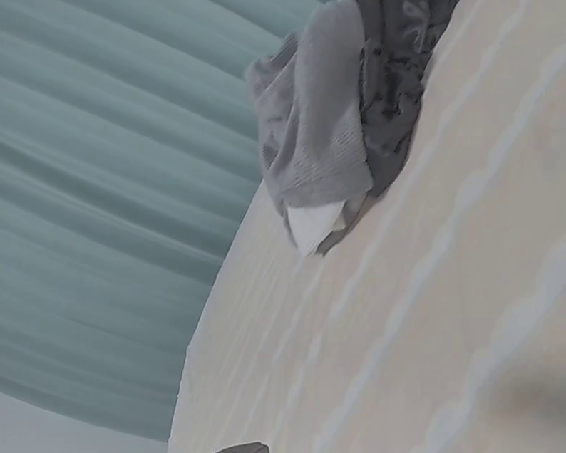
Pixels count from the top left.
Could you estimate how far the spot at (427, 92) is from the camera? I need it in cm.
The camera is 29.1 centimeters from the spot at (427, 92).
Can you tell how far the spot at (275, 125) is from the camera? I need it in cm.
That's 34.8 centimeters.
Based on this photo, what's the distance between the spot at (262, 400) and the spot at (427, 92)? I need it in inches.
13.7 inches
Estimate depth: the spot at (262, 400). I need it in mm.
About 385 millimeters.
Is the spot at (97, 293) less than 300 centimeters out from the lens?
Yes.
